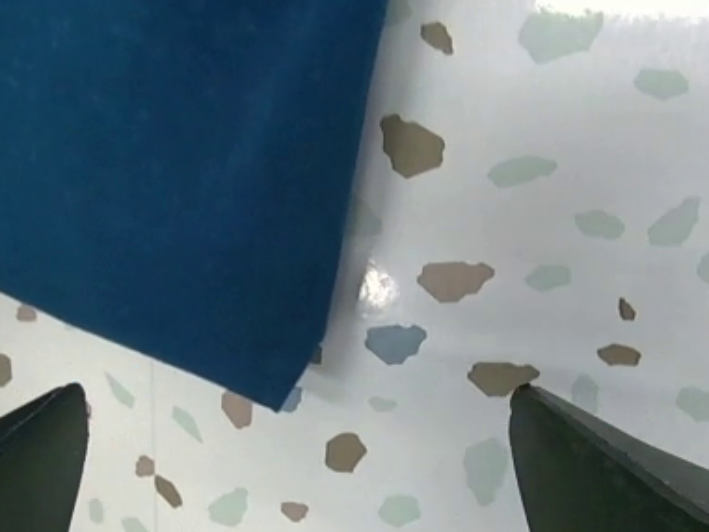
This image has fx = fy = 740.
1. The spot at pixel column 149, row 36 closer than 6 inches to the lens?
Nope.
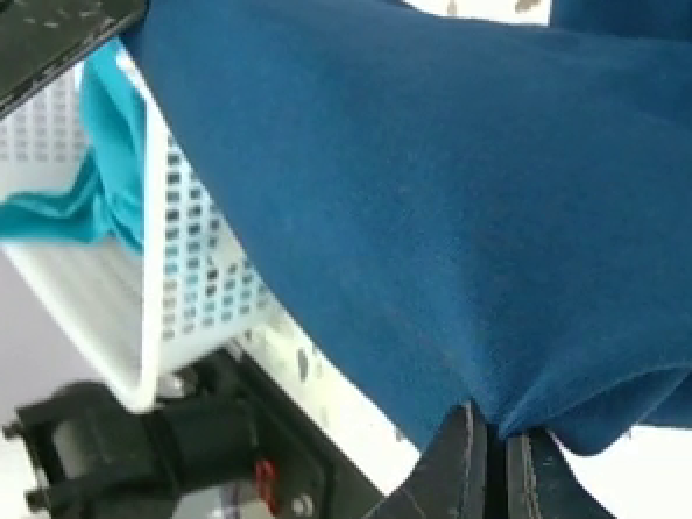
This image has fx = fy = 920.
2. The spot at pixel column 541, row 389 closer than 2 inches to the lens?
Nope.
